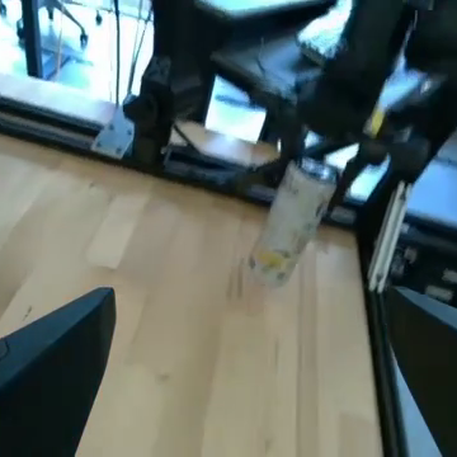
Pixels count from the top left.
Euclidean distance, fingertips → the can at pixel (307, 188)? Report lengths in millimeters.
337 mm away.
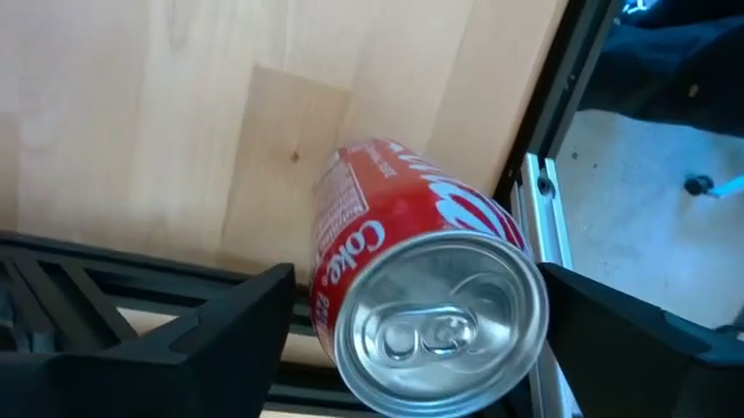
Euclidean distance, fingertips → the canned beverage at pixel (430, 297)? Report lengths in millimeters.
23 mm away.
